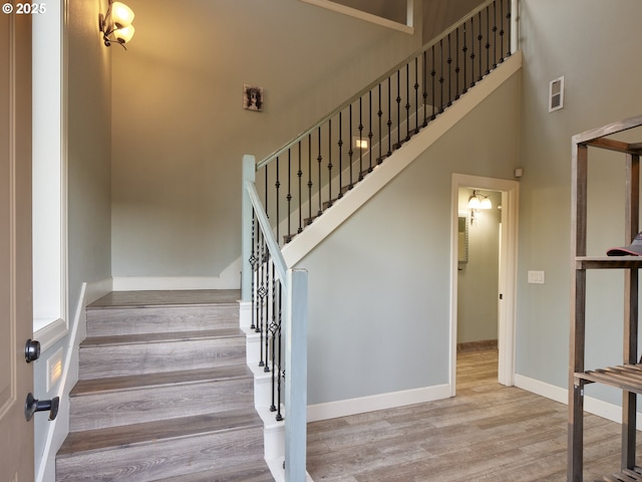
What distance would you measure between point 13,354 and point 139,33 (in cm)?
382

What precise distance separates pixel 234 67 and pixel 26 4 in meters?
3.31

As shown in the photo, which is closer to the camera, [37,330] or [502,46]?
[37,330]

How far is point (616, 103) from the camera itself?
302 centimetres

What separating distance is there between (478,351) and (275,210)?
3.54 m

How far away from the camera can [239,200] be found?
13.4 feet

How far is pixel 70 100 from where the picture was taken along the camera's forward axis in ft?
7.03

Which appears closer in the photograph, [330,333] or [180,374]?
[180,374]

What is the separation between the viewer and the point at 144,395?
7.06 ft

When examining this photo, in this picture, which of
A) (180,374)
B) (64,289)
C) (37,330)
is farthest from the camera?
(180,374)

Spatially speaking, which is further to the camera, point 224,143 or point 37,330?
point 224,143

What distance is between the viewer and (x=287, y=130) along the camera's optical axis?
431cm

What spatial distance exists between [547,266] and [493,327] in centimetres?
212

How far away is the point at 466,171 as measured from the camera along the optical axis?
355 cm

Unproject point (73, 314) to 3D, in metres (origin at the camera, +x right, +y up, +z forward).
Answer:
(-1.56, -0.46, 2.24)

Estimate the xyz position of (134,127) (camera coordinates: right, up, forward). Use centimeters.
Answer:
(-191, 117, 366)

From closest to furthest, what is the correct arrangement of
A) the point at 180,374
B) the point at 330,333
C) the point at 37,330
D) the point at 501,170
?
the point at 37,330 < the point at 180,374 < the point at 330,333 < the point at 501,170

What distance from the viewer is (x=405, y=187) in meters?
3.26

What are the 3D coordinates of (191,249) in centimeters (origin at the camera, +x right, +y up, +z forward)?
(-142, -9, 389)

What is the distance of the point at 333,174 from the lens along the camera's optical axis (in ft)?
14.9

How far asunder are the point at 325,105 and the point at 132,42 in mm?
2190

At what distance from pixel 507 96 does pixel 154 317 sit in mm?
3995

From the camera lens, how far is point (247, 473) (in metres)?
2.01
